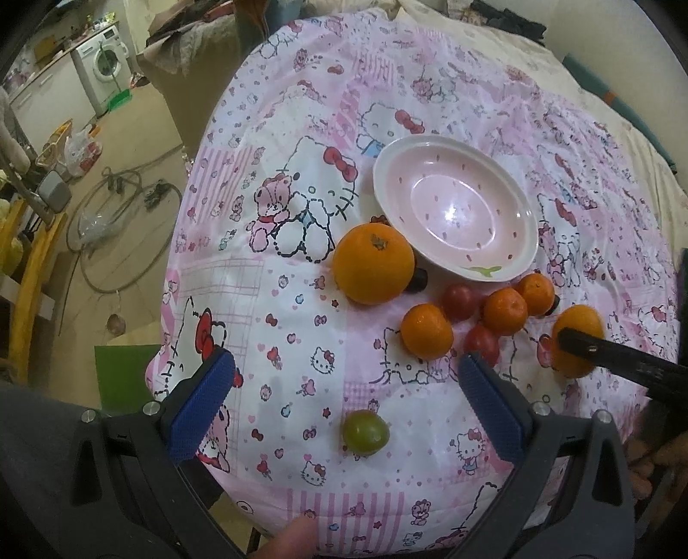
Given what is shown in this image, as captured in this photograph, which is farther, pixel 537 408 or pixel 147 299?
pixel 147 299

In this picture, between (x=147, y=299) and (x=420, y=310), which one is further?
(x=147, y=299)

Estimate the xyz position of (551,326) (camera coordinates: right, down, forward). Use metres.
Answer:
(0.221, 0.054, 0.217)

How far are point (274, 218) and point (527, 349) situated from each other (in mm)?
268

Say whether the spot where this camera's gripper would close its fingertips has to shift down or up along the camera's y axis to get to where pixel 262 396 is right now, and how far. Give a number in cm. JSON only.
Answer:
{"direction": "down", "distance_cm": 4.6}

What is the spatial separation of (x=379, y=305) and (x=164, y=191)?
1.04 meters

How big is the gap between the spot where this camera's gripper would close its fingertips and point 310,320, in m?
0.07

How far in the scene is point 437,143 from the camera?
0.29m

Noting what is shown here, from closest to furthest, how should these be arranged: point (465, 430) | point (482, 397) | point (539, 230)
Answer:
point (482, 397), point (465, 430), point (539, 230)

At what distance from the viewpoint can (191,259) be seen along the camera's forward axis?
0.786 ft

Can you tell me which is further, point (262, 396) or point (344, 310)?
point (344, 310)

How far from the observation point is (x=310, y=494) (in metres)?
0.13

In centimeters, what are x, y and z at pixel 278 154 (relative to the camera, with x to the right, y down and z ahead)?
(-7.0, -12.7, 25.1)

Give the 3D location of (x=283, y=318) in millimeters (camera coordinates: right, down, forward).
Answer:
(-44, 31, 185)

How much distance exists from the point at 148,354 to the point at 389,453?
48.2 cm

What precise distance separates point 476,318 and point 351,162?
19.9cm

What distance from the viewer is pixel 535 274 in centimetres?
21.9

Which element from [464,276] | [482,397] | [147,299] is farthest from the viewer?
[147,299]

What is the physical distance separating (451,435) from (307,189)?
23.9 cm

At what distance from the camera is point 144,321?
65.0 cm

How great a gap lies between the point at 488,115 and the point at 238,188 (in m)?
0.45

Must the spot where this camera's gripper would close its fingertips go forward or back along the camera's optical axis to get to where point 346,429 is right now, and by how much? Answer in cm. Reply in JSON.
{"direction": "forward", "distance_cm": 2.1}

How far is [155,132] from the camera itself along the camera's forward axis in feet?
3.31

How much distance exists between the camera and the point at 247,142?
0.915 feet

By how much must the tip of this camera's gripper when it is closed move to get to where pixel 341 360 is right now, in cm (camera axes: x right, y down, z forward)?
(-0.3, 2.5, 5.1)

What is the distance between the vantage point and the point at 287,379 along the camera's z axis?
16.7cm

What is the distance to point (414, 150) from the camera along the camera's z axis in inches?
11.01
